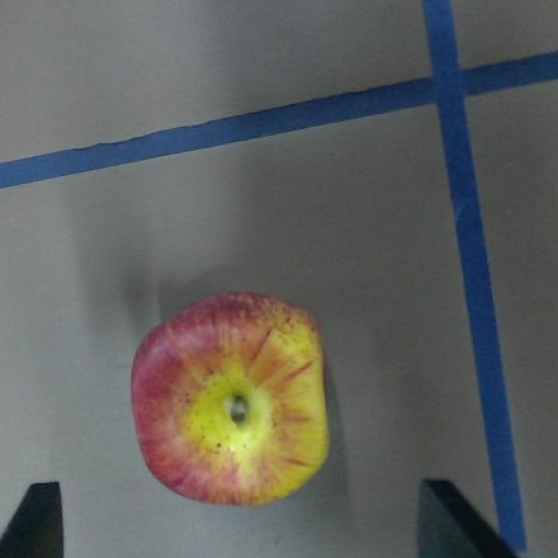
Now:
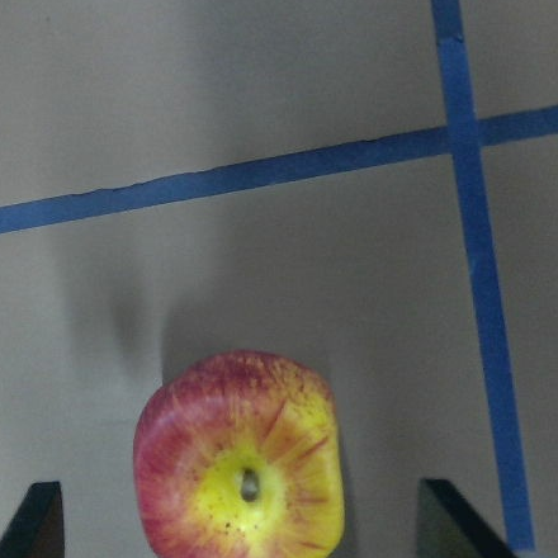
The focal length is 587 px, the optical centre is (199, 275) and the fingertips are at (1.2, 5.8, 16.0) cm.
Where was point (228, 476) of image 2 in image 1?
[219, 400]
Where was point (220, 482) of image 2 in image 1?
[211, 406]
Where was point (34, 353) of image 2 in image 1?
[42, 301]
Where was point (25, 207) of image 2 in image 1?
[31, 161]
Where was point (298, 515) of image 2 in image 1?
[283, 433]
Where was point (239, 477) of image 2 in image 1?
[229, 402]
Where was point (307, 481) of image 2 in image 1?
[292, 401]
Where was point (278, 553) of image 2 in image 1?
[265, 469]
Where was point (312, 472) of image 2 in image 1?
[296, 393]
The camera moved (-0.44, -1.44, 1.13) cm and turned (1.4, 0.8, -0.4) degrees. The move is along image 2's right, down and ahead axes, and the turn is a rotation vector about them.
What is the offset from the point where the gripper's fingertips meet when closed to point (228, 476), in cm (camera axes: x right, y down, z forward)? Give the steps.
Same point in image 1: (219, 400)
Lens distortion: small
Without the rotation = (219, 400) rotated by (-1.4, -0.8, 0.4) degrees = (210, 415)
Disparity in y = 415 - 476 = -61 px
Pixels from centre = 415 - 275 = 140 px
Depth = (focal length * move down - pixels from centre * move ahead) / disparity = (587 * (-1.44) - 140 * 1.13) / (-61) = (-845.28 - 158.2) / (-61) = -1003.48 / (-61) = 16.5 cm
Right of the camera = (x - centre x) * depth / focal length = (228 - 199) * 16.5 / 587 = 0.8 cm
Down from the camera = (y - centre y) * depth / focal length = (476 - 275) * 16.5 / 587 = 5.6 cm
Offset = (right, down, depth) - fingertips = (0.8, 5.6, 16.5) - (1.2, 5.8, 16.0) = (-0.4, -0.2, 0.5) cm
Is that point where the fingertips would close? yes
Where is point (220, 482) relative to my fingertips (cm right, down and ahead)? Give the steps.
Same point in image 1: (211, 406)
Lens distortion: small
Without the rotation = (211, 406) rotated by (-1.4, -0.8, 0.4) degrees = (202, 421)
Disparity in y = 421 - 482 = -61 px
Pixels from centre = 421 - 275 = 146 px
Depth = (focal length * move down - pixels from centre * move ahead) / disparity = (587 * (-1.44) - 146 * 1.13) / (-61) = (-845.28 - 164.98) / (-61) = -1010.26 / (-61) = 16.6 cm
Right of the camera = (x - centre x) * depth / focal length = (220 - 199) * 16.6 / 587 = 0.6 cm
Down from the camera = (y - centre y) * depth / focal length = (482 - 275) * 16.6 / 587 = 5.9 cm
Offset = (right, down, depth) - fingertips = (0.6, 5.9, 16.6) - (1.2, 5.8, 16.0) = (-0.6, 0.1, 0.6) cm
Is that point where the fingertips would close? maybe
